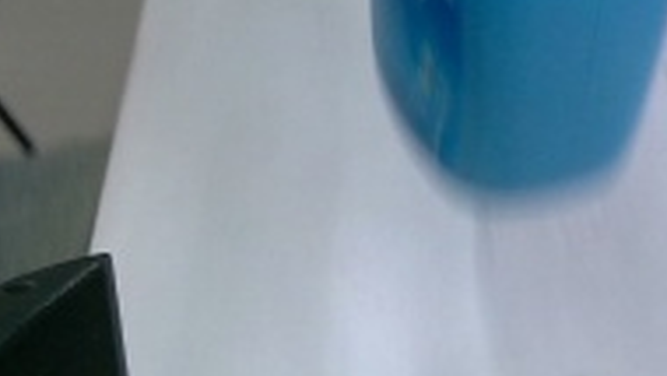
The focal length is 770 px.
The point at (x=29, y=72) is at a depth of 52.5 in.
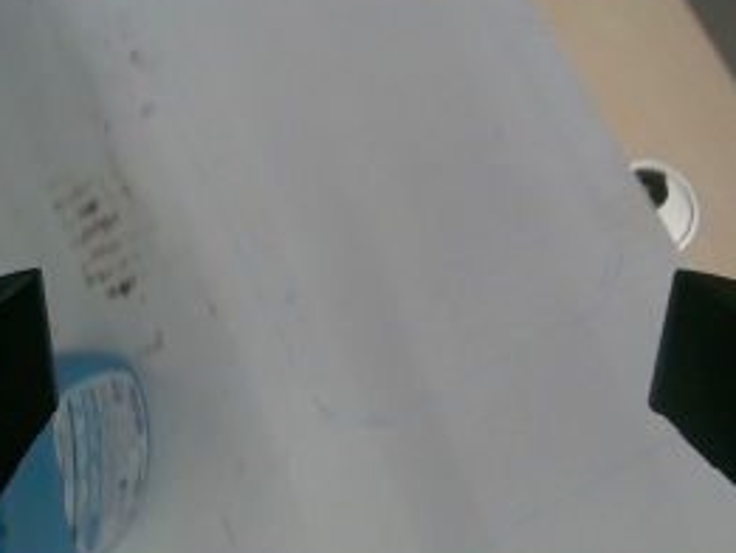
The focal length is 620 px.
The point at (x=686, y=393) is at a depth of 3.8 in.
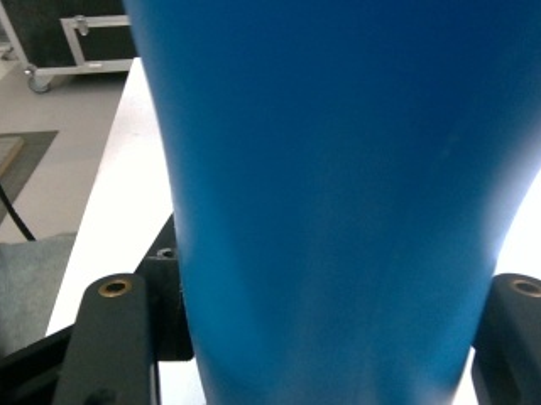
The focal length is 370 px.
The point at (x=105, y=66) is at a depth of 67.8 in.
